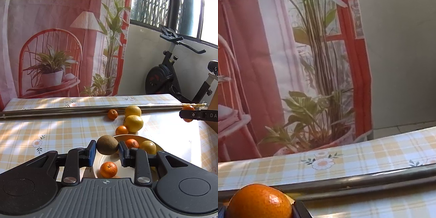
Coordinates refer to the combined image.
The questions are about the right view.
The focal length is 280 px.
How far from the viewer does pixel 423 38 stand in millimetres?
1361

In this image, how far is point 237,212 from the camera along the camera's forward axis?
0.367ft

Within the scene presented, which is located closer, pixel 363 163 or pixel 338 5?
pixel 363 163

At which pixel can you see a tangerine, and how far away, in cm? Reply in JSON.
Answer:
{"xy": [258, 216], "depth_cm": 11.1}

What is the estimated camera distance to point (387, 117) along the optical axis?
59.48 inches

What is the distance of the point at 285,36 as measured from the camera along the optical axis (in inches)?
32.86

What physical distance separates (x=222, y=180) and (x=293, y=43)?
1.696 ft

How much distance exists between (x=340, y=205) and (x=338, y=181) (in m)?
0.034

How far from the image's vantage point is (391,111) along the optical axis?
4.908 ft

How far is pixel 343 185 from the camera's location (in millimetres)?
377

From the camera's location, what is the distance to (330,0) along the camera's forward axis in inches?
35.39

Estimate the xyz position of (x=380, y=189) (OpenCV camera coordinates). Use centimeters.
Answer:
(7.7, 10.7, 37.6)

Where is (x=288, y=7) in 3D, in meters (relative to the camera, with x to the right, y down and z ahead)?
(-0.103, -0.308, 0.818)

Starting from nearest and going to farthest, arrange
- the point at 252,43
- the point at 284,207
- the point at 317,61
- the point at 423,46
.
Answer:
the point at 284,207, the point at 252,43, the point at 317,61, the point at 423,46

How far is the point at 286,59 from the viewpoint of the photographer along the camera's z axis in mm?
857

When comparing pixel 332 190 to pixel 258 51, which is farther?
pixel 258 51

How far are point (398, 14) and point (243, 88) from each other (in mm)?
897

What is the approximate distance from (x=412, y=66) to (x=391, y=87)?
16.0cm
